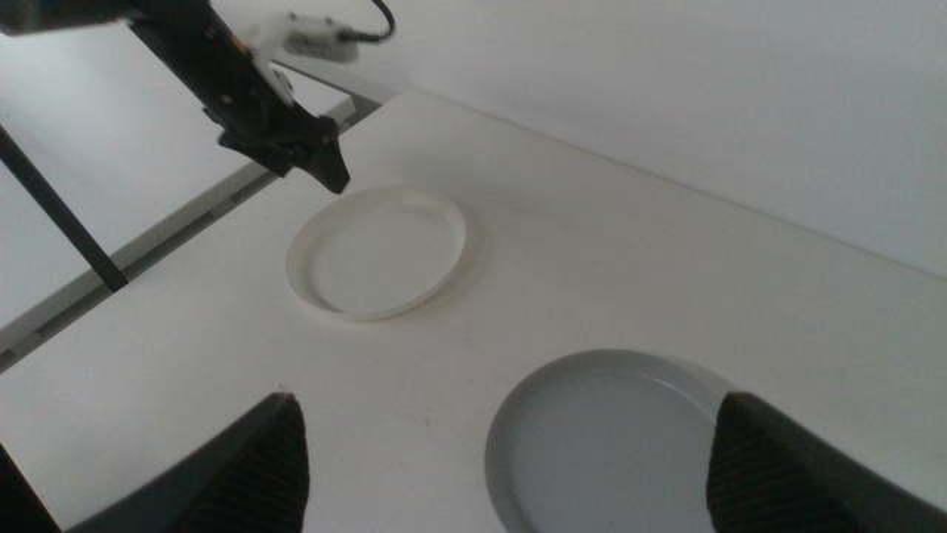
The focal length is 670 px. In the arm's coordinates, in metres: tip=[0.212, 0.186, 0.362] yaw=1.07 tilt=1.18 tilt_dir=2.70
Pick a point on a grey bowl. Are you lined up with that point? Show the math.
Grey bowl: pixel (622, 443)
Where the gripper would land if lowered straight down: below the image
Gap right in the image ≈ 0.054 m
Gap up in the image ≈ 0.213 m
Image right, in the arm's axes = (cos(yaw), sin(yaw)) = (cos(1.07), sin(1.07)) = (0.480, 0.877)
Image up, in the arm's axes = (-sin(yaw), cos(yaw)) = (-0.877, 0.480)
Move = gap right * image right + gap up * image up = 0.054 * (0.480, 0.877) + 0.213 * (-0.877, 0.480) = (-0.161, 0.150) m
New position = tip + move = (0.212, 0.186) + (-0.161, 0.150) = (0.051, 0.336) m
Length of the move = sqrt((-0.161)^2 + 0.150^2) = 0.220 m
Lined up (within 0.02 m)? 0.220 >= 0.02, so no
